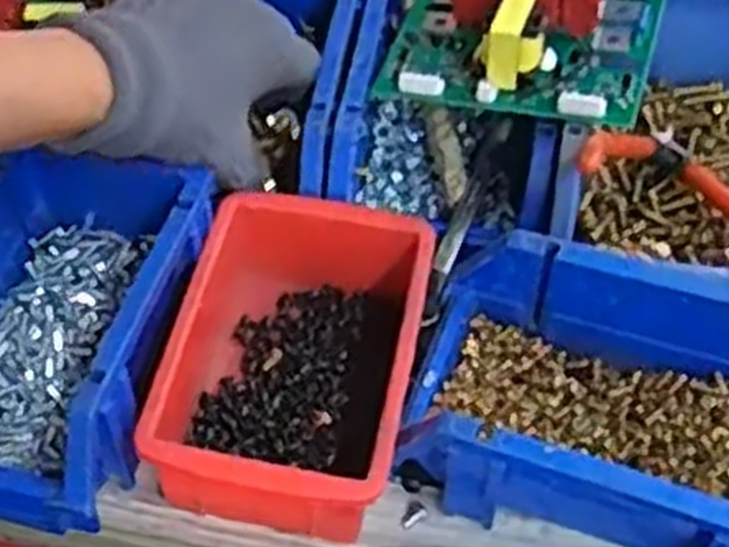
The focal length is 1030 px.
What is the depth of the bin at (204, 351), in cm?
44.6
